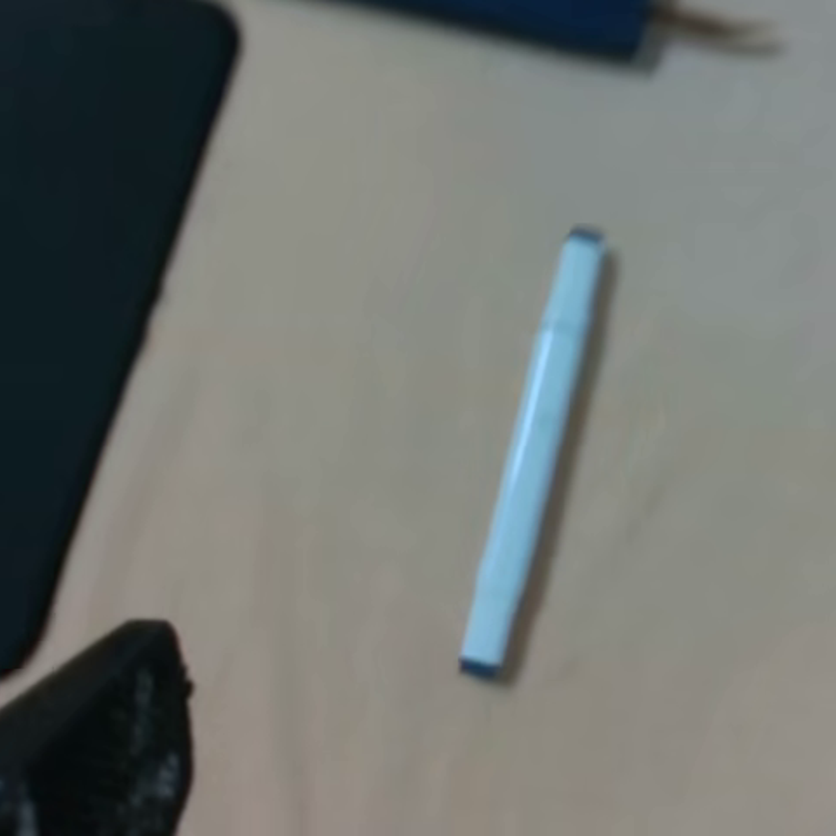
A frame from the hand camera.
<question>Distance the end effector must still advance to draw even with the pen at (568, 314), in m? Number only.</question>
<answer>0.220</answer>
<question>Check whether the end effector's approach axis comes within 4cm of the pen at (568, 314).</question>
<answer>yes</answer>
